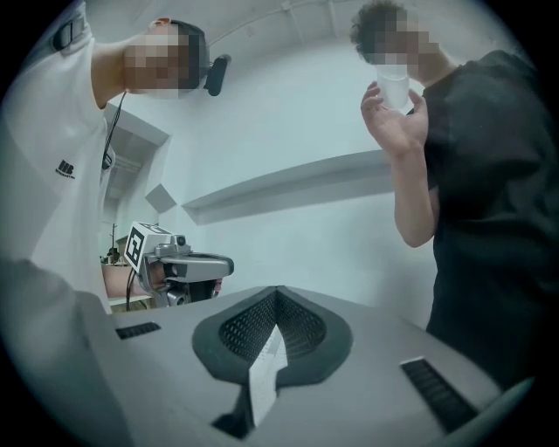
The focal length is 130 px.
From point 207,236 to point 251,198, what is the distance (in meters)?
0.521

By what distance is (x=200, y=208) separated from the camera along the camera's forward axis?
41.21 inches

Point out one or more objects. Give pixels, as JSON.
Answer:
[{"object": "small pale cup", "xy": [394, 88]}]

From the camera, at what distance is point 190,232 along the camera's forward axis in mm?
943

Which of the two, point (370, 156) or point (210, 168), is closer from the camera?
point (370, 156)

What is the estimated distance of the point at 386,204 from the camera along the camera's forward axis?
53.2cm

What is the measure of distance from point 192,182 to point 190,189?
0.188 ft

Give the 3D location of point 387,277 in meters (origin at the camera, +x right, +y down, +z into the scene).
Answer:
(0.543, 0.287, 0.512)

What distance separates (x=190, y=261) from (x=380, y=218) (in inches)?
28.64

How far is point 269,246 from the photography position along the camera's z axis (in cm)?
77.0

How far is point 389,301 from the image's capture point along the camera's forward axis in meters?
0.494

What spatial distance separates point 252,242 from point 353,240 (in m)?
0.581

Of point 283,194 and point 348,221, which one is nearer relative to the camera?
point 348,221

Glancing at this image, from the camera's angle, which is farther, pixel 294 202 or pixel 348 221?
pixel 294 202

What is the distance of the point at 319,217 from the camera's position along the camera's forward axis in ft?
2.179

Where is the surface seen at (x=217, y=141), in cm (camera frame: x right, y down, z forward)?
(-46.1, -58.5, 84.0)

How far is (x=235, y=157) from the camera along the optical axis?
0.736 metres

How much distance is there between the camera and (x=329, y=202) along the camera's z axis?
645 mm
